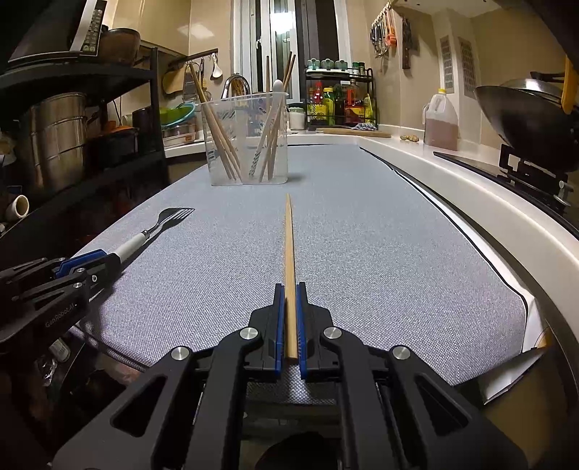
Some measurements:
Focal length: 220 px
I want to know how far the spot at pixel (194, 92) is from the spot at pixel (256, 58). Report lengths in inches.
18.9
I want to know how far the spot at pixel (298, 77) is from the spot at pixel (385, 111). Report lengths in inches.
25.2
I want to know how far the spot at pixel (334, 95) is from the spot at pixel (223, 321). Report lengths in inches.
51.6
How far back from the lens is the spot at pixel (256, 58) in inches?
44.9
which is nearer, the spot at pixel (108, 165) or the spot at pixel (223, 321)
spot at pixel (223, 321)
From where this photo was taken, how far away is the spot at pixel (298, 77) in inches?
46.5
